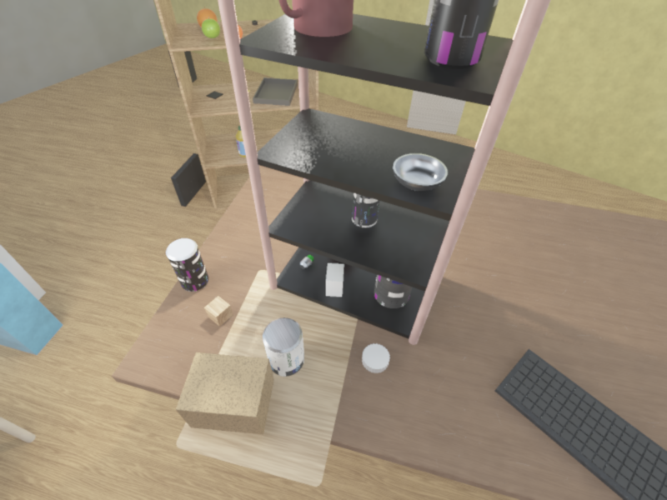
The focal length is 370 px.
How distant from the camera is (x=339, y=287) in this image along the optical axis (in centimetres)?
83.6

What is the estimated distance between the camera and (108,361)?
4.866ft

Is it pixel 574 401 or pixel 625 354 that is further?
pixel 625 354

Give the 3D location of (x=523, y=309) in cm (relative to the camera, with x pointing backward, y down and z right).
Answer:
(-86.4, 14.0, 44.6)

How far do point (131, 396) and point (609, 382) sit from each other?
4.928 feet

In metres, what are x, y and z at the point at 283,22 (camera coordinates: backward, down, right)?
(-0.553, -0.343, -0.075)

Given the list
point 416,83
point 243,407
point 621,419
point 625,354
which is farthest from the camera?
point 625,354

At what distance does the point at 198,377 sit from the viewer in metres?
0.64

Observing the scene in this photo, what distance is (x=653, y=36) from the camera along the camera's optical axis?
1832 millimetres

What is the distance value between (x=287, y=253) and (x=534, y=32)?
2.388 ft

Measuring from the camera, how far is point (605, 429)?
0.67 metres

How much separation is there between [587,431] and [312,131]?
29.34 inches

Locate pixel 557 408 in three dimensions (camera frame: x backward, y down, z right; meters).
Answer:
(-0.695, 0.300, 0.424)

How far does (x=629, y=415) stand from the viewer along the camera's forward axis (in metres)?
0.71

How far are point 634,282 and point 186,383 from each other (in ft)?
3.48

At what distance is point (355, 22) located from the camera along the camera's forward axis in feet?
1.83

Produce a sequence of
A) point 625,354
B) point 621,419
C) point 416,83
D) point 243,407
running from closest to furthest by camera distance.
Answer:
1. point 416,83
2. point 243,407
3. point 621,419
4. point 625,354

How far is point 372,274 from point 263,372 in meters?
0.37

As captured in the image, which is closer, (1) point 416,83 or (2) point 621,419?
(1) point 416,83

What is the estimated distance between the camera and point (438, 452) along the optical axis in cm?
65.5

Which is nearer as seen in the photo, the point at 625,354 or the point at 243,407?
the point at 243,407

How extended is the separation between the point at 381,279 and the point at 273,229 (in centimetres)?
25.1

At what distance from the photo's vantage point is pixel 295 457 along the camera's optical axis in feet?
2.12
